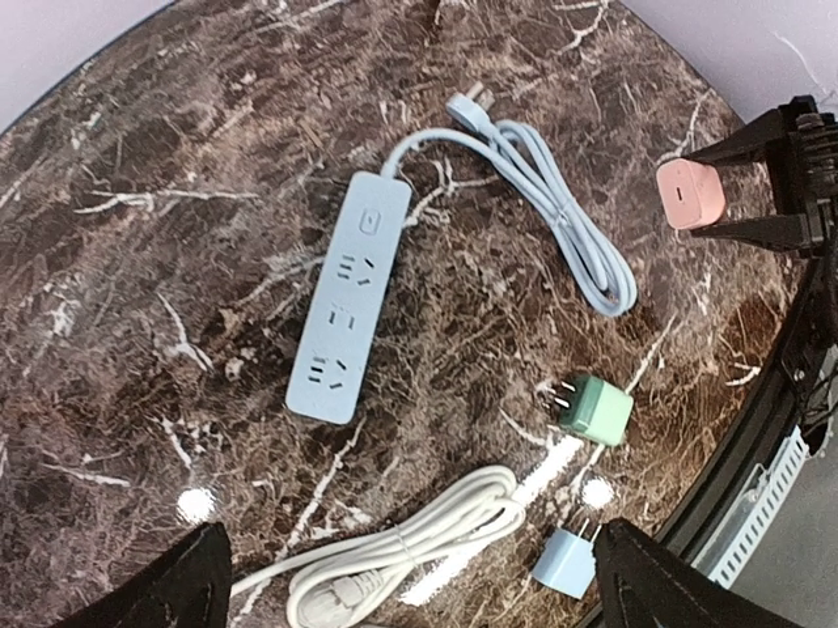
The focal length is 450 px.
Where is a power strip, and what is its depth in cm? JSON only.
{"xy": [335, 343], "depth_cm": 28.4}
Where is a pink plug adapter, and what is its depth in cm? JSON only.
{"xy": [688, 183], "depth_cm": 23.4}
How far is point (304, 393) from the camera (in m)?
0.276
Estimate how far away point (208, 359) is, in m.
0.299
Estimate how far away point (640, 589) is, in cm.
7.1
